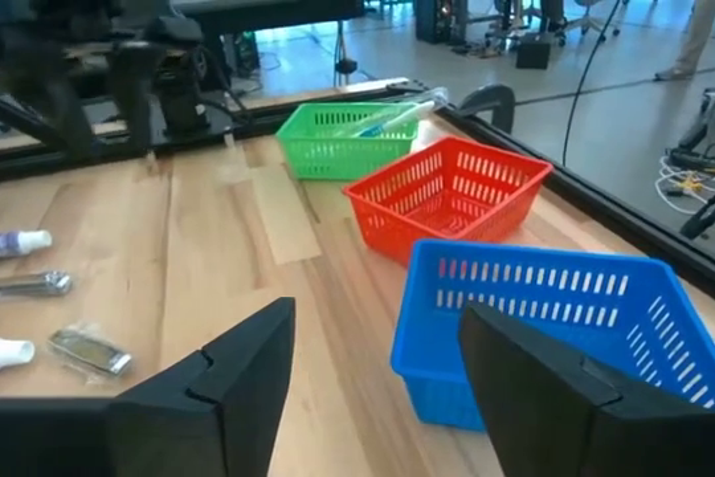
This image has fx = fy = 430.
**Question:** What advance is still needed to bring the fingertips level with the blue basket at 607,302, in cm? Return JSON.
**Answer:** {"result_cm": 14.3}

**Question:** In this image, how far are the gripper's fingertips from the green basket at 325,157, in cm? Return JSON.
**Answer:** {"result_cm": 38.3}

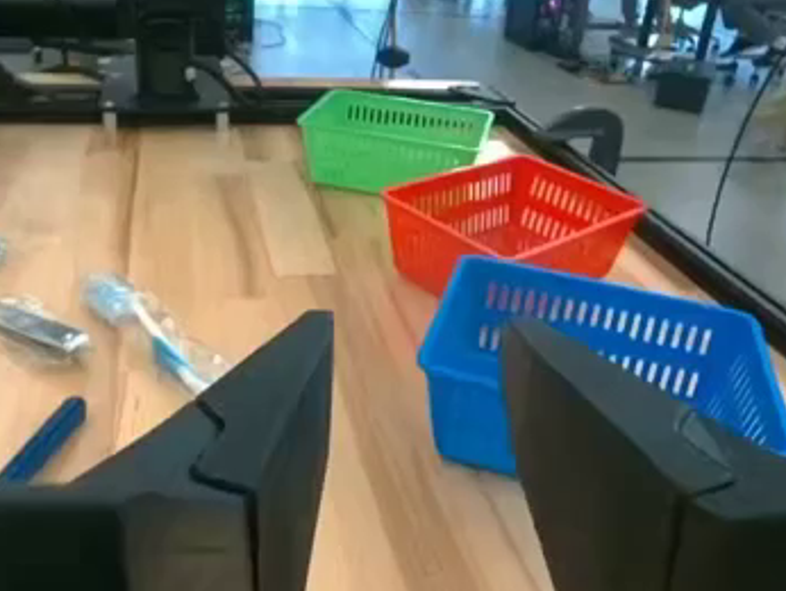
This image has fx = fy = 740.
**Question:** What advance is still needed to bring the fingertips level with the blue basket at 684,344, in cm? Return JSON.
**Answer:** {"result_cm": 23.1}

